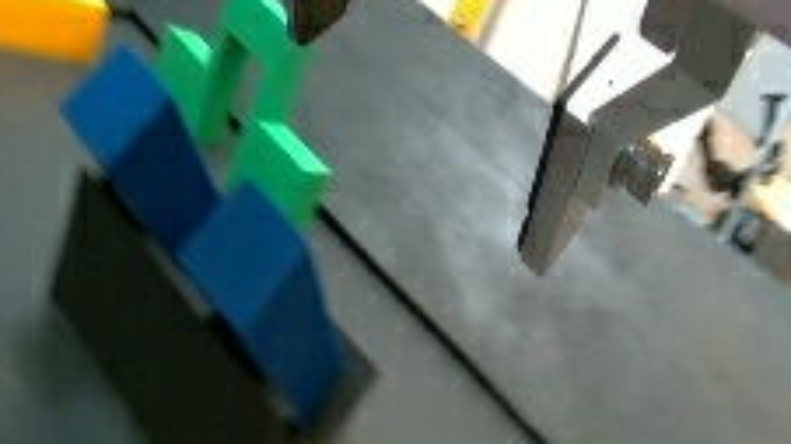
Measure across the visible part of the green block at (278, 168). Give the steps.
Physical span ≈ 6.4 cm
Endpoints: (240, 145), (321, 194)
Apparent span = sqrt((321 - 240)^2 + (194 - 145)^2) = 95 px
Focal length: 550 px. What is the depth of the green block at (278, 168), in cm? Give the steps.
Distance = focal length * physical span / apparent span = 550 * 6.4 / 95 = 37.1 cm
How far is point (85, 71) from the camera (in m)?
0.404
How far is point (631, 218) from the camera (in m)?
0.442
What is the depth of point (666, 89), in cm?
9.0
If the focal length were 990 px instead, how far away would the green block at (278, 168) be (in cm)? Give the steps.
Distance = focal length * physical span / apparent span = 990 * 6.4 / 95 = 66.7 cm
